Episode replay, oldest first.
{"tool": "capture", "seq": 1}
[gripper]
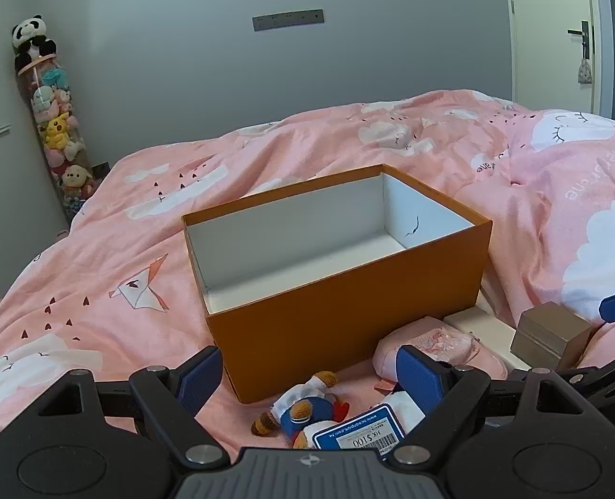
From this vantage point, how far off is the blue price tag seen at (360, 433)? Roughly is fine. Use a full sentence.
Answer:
The z-distance from the camera to the blue price tag seen at (360, 433) is 8 in.
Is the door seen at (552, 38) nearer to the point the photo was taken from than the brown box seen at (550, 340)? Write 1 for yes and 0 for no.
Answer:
0
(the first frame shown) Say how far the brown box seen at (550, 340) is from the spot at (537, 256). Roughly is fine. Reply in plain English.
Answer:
Straight-line distance, the brown box seen at (550, 340) to the spot at (537, 256): 6 in.
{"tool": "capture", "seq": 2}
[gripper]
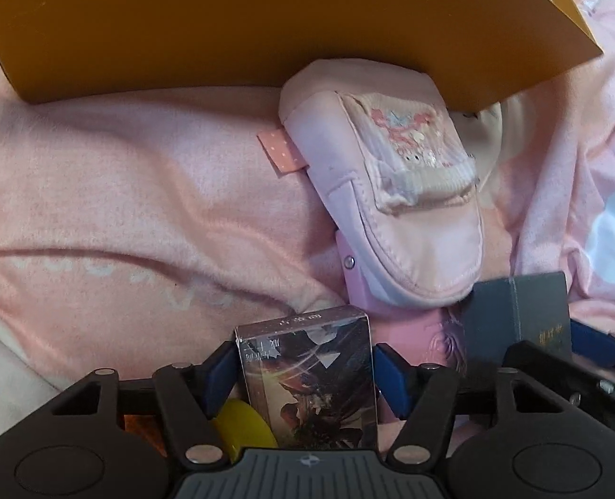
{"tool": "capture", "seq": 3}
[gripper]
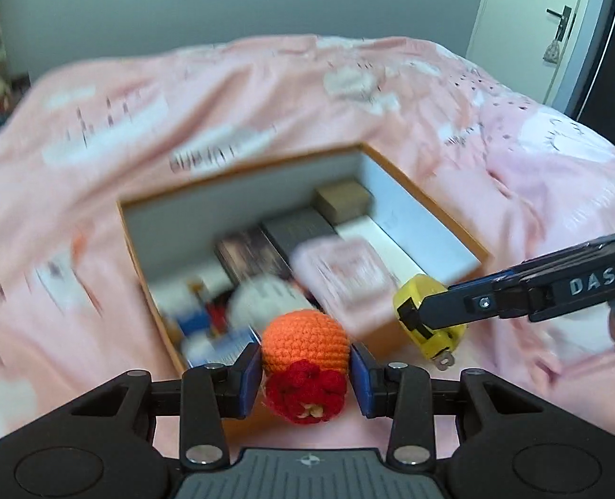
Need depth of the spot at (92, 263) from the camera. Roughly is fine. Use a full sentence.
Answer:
The spot at (92, 263) appears at a camera distance of 14 in.
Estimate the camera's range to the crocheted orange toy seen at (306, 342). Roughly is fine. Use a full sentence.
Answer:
The depth of the crocheted orange toy seen at (306, 342) is 5 in.
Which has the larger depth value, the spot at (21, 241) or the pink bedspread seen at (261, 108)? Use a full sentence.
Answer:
Given the spot at (21, 241) and the pink bedspread seen at (261, 108), the farther one from the lens is the pink bedspread seen at (261, 108).
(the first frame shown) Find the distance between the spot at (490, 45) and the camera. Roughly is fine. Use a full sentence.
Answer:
Seen from the camera, the spot at (490, 45) lies at a depth of 82 in.
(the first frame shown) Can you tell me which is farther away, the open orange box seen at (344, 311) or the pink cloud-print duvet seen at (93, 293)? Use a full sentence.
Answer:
Out of the open orange box seen at (344, 311) and the pink cloud-print duvet seen at (93, 293), the one further from the camera is the pink cloud-print duvet.
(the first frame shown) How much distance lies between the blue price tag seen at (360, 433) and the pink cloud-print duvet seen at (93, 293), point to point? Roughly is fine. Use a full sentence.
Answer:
Between the blue price tag seen at (360, 433) and the pink cloud-print duvet seen at (93, 293), the distance is 17 in.
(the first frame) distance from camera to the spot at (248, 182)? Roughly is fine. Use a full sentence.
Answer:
Looking through the camera, the spot at (248, 182) is about 27 in away.
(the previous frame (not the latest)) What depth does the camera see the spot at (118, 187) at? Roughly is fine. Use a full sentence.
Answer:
The estimated depth of the spot at (118, 187) from the camera is 5 in.
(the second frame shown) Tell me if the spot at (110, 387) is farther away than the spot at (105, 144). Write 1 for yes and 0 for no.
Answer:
0
